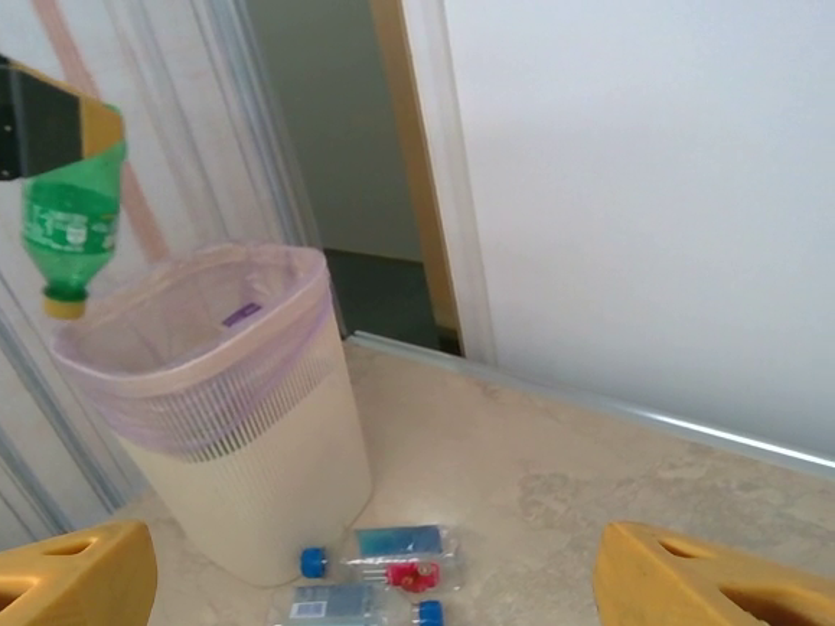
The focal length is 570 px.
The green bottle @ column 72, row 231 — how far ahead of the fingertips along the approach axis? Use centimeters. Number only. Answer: 30.2
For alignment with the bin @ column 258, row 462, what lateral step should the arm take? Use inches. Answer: left 4.2
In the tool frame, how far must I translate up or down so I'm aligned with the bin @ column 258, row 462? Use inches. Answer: down 10.3
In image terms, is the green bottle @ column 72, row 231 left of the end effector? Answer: yes
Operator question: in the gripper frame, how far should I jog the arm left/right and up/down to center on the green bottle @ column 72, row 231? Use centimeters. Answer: left 20.4, down 3.2
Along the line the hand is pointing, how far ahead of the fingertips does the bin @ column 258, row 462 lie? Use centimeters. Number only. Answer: 34.9
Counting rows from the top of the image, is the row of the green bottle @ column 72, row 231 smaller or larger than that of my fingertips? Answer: smaller
